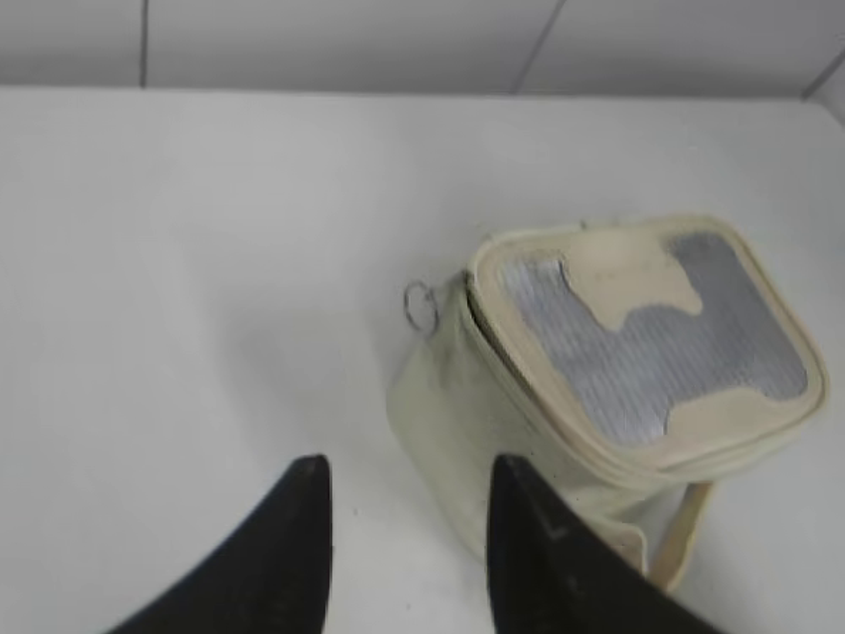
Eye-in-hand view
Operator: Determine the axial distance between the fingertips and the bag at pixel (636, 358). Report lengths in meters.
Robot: 0.206 meters.
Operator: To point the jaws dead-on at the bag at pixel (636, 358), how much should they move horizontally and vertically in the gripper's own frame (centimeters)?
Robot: Right: 11.1 centimeters, then down: 6.2 centimeters.
